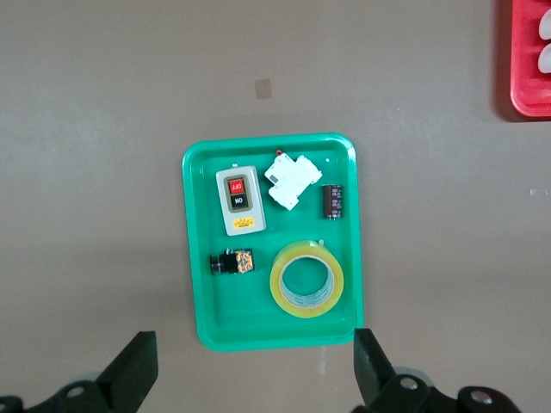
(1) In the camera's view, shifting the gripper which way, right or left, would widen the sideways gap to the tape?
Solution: left
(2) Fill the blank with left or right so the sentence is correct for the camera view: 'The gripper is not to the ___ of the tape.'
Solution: right
